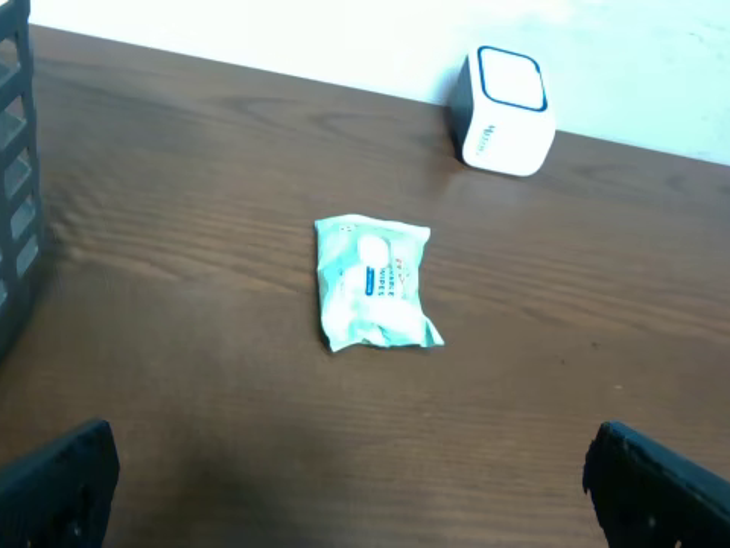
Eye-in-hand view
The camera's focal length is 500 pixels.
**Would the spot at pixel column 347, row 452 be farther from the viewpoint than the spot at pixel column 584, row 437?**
No.

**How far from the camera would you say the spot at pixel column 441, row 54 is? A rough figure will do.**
558 mm.

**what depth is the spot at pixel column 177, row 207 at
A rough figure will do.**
348 mm.

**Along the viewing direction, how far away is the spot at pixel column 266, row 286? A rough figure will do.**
316 mm.

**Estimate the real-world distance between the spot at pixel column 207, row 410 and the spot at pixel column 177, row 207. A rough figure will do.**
164 mm.

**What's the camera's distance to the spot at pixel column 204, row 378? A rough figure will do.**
258 mm.

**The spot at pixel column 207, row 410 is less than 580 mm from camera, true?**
Yes.

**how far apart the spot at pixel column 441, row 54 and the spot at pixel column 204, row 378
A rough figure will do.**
459 mm.

